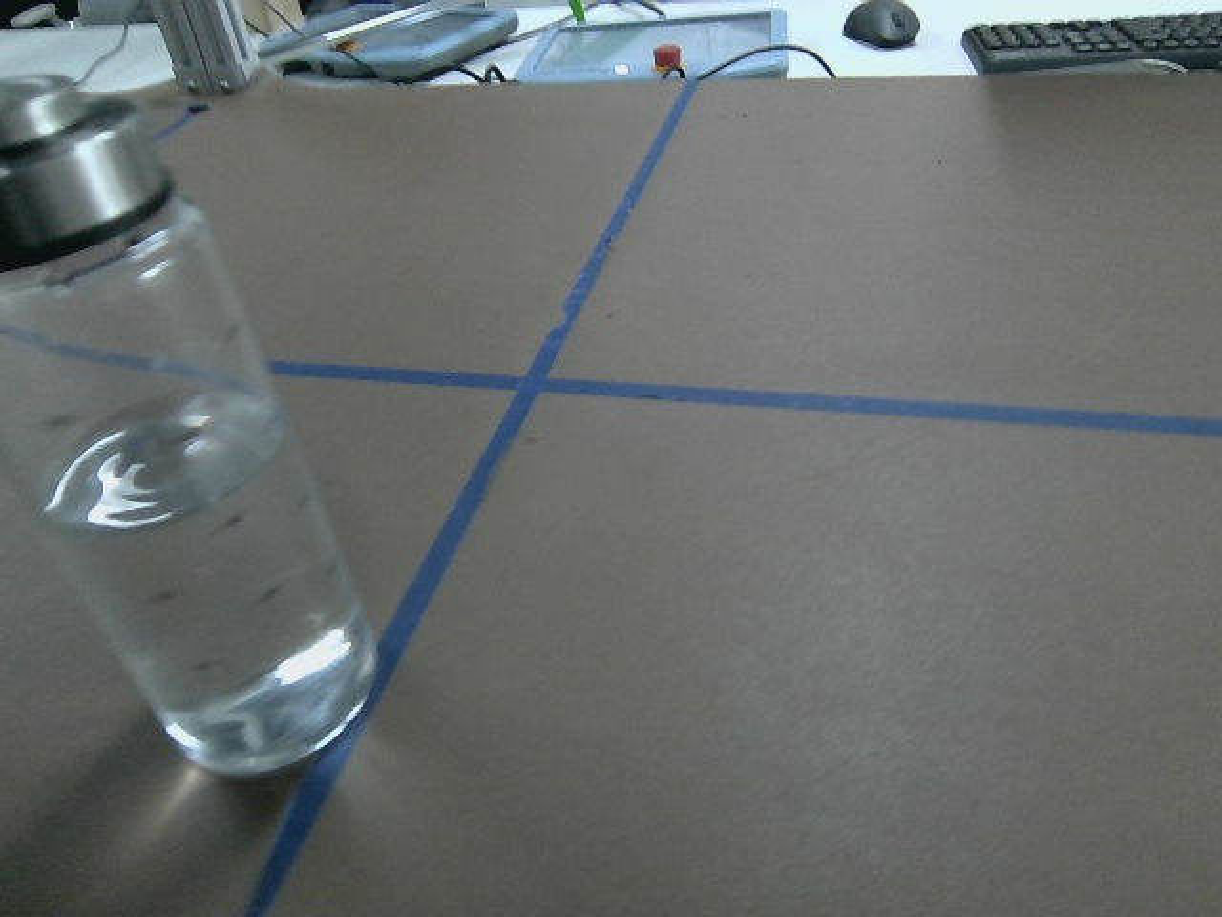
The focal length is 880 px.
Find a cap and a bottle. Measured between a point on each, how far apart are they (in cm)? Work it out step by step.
Cap: at (83, 176), depth ≈ 16.2 cm
Bottle: at (149, 453), depth ≈ 19.0 cm
Difference across the image ≈ 5.1 cm
Depth difference = 19.0 - 16.2 = 2.8 cm
Total distance = √(difference across the image² + depth difference²) = √(5.1² + 2.8²) = 5.8 cm
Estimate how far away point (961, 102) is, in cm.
59.1
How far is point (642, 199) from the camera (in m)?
0.52
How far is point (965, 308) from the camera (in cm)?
39.5
